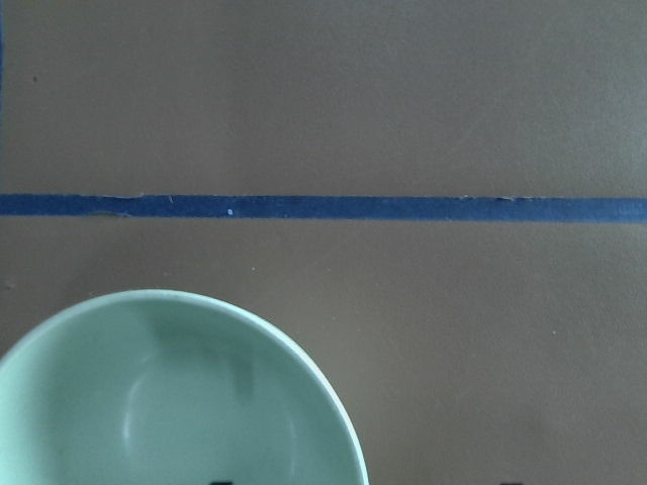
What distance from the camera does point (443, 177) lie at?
197 mm

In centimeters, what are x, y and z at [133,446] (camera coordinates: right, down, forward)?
(-8.0, 8.7, 19.7)

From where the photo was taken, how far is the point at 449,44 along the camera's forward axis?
0.20 metres

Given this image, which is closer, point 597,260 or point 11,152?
point 597,260

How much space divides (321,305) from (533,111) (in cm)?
12.0

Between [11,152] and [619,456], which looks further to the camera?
[11,152]

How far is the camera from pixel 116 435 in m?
0.20

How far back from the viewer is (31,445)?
180mm

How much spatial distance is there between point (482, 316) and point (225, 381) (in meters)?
0.11

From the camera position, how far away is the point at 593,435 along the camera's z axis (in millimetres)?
191

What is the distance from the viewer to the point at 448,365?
196 mm

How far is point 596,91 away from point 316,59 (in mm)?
118

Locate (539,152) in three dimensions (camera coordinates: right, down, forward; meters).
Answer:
(0.089, -0.037, 0.195)

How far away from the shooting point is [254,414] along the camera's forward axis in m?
0.20

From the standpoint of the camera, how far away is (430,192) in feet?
0.65

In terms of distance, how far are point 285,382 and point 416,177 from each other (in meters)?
0.10

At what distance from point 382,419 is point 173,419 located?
0.09 meters

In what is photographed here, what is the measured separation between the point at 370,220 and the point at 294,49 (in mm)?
82

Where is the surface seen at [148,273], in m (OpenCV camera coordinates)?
(-0.078, 0.014, 0.207)

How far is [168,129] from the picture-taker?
207 mm
